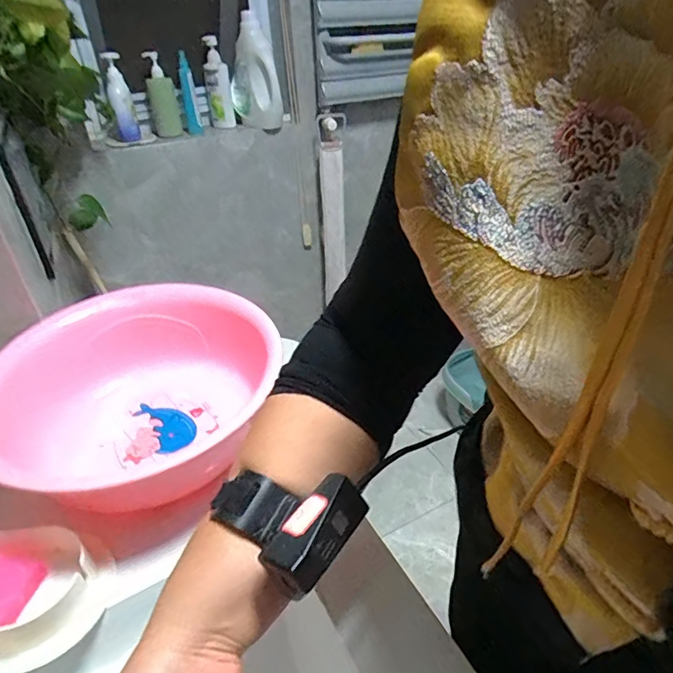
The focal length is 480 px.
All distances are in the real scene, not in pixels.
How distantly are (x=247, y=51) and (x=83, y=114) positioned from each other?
0.53 metres

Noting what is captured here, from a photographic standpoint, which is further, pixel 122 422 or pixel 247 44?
pixel 247 44

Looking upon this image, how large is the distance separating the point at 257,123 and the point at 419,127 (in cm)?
137.0

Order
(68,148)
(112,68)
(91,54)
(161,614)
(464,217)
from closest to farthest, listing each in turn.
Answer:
(464,217) < (161,614) < (68,148) < (112,68) < (91,54)

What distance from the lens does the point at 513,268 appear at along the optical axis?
0.616 ft

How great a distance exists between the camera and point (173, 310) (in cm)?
67.1

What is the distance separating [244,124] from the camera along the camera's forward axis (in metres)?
1.44

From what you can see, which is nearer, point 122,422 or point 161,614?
point 161,614

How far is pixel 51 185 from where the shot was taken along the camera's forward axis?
42.76 inches

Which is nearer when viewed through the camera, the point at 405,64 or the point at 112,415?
the point at 112,415

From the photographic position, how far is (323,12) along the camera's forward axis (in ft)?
4.20

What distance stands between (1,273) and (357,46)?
1.19m

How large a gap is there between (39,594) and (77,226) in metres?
0.98

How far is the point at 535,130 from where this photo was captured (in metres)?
0.18

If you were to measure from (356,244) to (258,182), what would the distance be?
1.353 ft

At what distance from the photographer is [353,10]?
1322 mm

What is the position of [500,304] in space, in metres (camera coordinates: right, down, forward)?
(0.065, -0.013, 0.190)

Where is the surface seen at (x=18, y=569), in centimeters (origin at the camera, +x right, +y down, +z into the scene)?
(-28.2, 20.7, 43.2)

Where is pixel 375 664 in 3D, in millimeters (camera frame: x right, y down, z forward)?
(31, 263, 387)

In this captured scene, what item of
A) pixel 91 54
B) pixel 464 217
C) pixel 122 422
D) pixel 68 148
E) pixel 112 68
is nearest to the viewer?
pixel 464 217

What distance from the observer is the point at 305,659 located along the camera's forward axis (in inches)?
20.26

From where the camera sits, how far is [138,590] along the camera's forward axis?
431mm

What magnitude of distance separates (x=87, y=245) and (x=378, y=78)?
96.4cm
